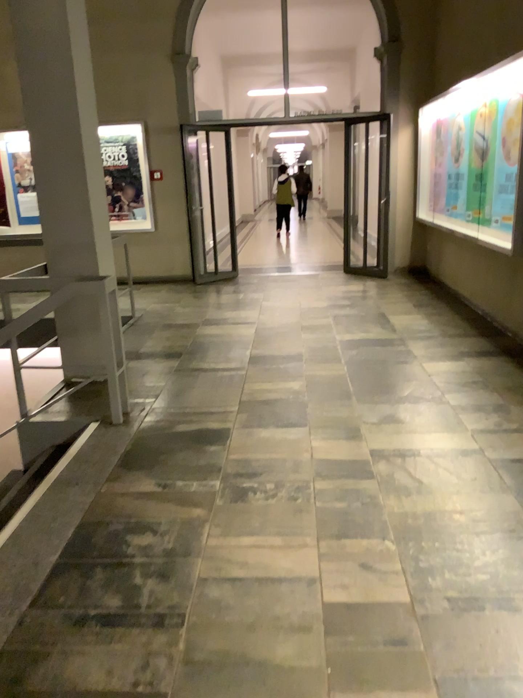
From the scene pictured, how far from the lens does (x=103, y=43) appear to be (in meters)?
4.34

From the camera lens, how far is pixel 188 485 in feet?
9.15

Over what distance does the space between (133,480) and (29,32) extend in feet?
9.62

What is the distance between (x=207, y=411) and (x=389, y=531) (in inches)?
63.7

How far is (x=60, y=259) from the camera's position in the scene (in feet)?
13.4

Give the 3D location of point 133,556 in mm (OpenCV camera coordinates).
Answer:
(-501, 848, 2275)

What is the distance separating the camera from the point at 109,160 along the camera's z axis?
4.34 m

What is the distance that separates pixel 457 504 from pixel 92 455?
1.90 meters

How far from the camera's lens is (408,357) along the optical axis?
4.54 metres

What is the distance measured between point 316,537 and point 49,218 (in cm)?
288

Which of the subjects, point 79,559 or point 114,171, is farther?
point 114,171

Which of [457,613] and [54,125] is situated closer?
[457,613]

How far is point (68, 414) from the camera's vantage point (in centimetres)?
361

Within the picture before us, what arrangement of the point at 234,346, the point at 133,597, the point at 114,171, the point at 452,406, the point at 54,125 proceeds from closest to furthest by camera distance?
the point at 133,597 → the point at 452,406 → the point at 54,125 → the point at 114,171 → the point at 234,346

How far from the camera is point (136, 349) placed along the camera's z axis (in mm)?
4895

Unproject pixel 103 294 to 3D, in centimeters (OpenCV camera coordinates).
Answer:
(-96, -29, 352)

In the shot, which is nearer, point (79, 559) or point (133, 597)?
point (133, 597)

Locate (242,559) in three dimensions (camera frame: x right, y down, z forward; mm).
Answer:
(-69, 842, 2229)

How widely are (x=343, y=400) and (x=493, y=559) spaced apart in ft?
5.53

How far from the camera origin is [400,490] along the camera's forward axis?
2.65 m

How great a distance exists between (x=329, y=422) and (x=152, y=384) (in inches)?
54.7

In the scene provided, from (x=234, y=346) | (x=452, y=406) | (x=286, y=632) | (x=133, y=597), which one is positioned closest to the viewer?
(x=286, y=632)

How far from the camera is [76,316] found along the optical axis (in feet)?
12.6
